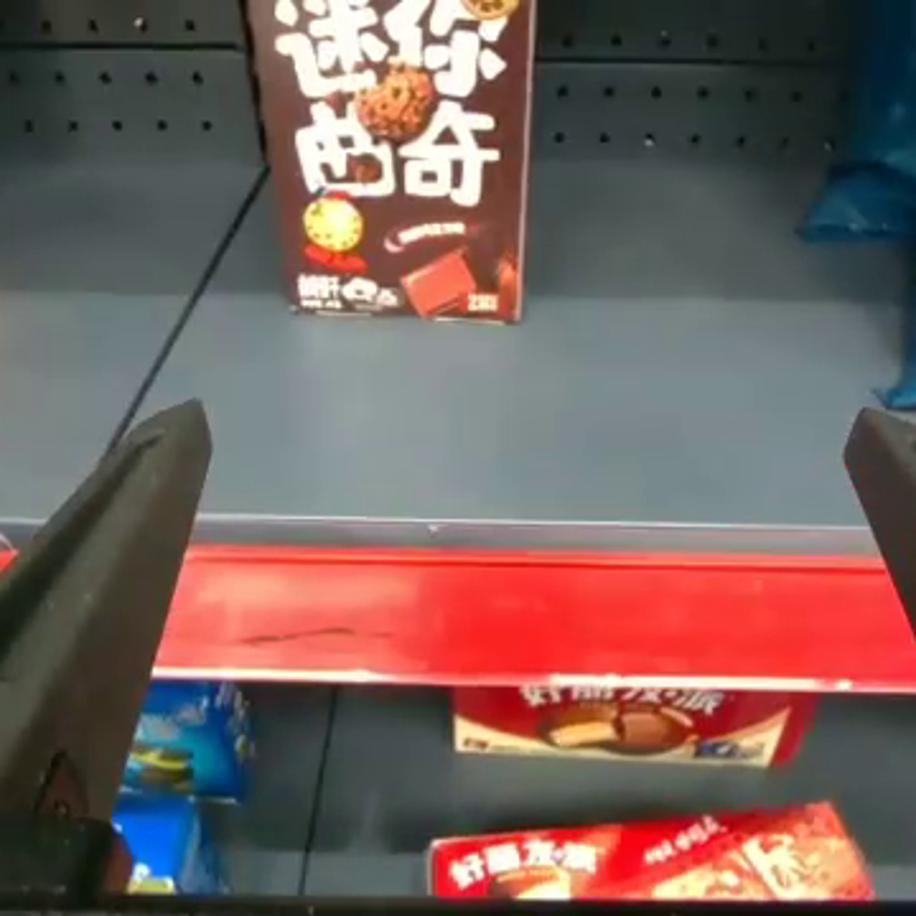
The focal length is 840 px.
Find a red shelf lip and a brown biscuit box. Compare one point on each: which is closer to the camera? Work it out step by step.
Red shelf lip: at (344, 614), depth ≈ 23.6 cm
Brown biscuit box: at (390, 75), depth ≈ 28.0 cm
Depths: 23.6 < 28.0
Closer: red shelf lip
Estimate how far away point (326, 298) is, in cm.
33.3
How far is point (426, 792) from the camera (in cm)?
61.6
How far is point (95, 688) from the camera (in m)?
0.086
